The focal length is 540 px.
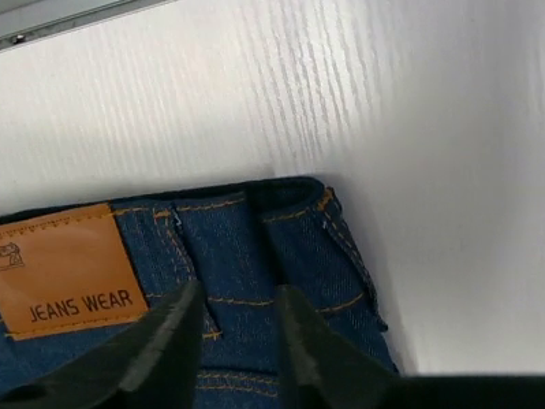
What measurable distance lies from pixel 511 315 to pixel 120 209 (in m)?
0.146

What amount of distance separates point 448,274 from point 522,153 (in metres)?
0.048

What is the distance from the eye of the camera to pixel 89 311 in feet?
0.716

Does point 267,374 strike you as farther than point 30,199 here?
No

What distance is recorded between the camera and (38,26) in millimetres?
218

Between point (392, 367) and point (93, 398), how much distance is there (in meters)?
0.154

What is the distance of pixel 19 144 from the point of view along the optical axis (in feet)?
0.781

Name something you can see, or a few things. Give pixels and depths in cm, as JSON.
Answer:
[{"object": "leather label", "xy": [58, 285], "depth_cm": 21.8}]

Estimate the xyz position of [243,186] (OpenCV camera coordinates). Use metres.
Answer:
(-0.010, -0.006, 0.195)

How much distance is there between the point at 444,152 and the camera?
0.175m

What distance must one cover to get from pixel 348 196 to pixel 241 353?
7.3 centimetres

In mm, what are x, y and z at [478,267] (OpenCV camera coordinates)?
(71, 22, 184)

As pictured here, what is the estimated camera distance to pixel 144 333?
4.00 inches

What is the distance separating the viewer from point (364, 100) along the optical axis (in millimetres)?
178

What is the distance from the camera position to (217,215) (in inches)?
7.45

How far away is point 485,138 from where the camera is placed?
169 mm

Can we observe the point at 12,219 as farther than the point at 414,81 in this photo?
Yes

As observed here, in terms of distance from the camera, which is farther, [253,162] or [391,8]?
[253,162]
